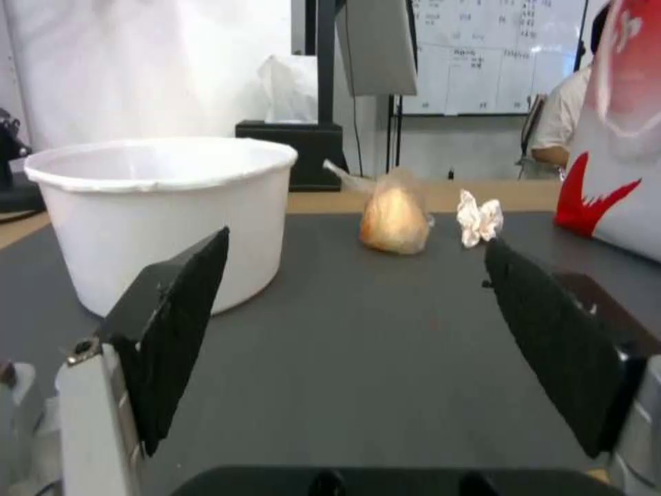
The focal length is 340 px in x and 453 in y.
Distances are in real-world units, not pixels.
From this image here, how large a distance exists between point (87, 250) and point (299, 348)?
0.156 m

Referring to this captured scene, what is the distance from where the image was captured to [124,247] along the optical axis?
0.738 feet

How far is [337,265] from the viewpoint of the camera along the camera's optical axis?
36.1cm

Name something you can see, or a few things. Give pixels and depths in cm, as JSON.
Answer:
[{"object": "bowl", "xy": [165, 213], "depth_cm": 22.0}]

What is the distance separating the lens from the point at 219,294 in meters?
0.263

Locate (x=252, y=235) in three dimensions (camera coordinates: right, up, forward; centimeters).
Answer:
(-6.2, 0.9, 26.7)

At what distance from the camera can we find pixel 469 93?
9.490 ft

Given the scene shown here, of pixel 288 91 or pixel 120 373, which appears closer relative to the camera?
pixel 120 373

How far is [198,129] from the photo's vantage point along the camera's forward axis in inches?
27.93

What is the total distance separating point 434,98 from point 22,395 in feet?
10.187

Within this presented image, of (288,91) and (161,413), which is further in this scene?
(288,91)

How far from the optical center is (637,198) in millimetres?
367

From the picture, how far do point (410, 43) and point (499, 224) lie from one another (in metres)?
1.445

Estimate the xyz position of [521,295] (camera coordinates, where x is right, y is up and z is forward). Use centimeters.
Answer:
(5.9, -1.1, 10.2)

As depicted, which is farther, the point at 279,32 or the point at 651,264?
the point at 279,32

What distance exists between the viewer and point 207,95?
27.35 inches

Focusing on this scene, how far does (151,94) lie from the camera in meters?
0.683

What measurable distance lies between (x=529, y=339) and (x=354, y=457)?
10.6 cm
